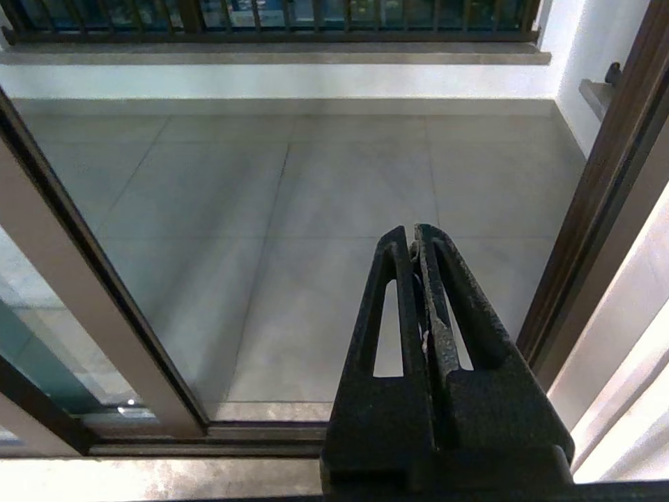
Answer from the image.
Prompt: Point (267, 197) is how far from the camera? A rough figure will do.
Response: about 170 centimetres

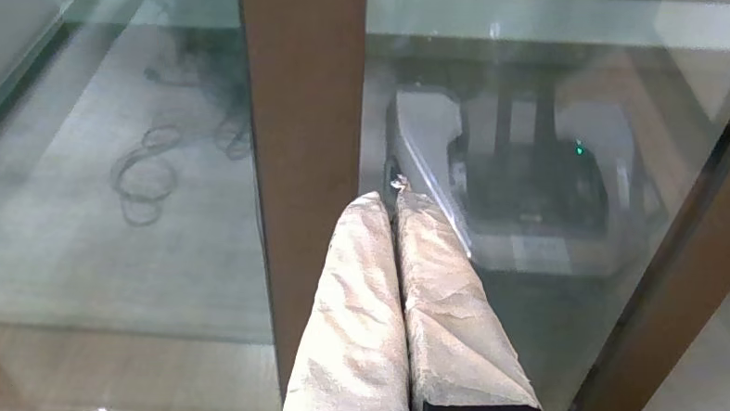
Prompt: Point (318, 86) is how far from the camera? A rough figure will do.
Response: about 45 centimetres

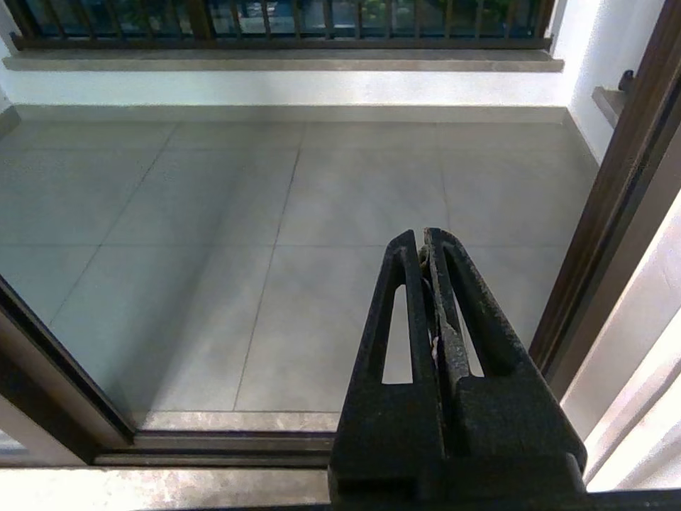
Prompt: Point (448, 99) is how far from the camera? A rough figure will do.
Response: about 201 centimetres

